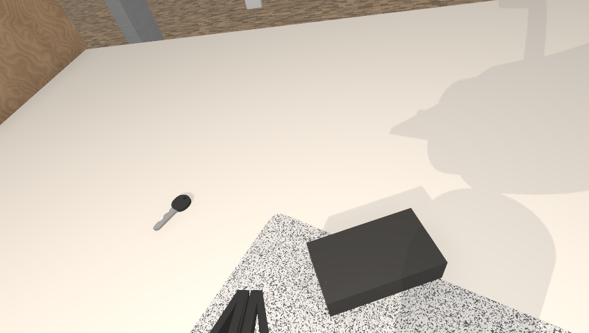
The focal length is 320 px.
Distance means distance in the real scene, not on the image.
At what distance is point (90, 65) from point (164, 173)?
0.453 metres

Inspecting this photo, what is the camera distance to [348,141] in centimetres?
39.3

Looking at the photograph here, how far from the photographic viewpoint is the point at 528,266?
259 millimetres

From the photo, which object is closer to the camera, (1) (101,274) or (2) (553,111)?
(1) (101,274)

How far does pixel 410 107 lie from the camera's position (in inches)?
16.40

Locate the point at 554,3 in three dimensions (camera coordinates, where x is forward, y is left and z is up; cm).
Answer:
(53.2, -43.4, 27.2)

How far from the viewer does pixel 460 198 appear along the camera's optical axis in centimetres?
31.2

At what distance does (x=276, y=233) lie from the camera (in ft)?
1.051

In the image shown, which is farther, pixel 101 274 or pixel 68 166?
pixel 68 166

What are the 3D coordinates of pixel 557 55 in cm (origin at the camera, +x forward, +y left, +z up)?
(43.8, -36.1, 15.3)

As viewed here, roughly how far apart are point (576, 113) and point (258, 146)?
372 mm

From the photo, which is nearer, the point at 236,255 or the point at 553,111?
the point at 236,255

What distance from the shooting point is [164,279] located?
1.006 feet

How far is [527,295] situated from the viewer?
244 mm

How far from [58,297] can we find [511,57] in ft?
2.054

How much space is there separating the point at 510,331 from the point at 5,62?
2.743ft

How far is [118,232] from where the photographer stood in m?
0.357
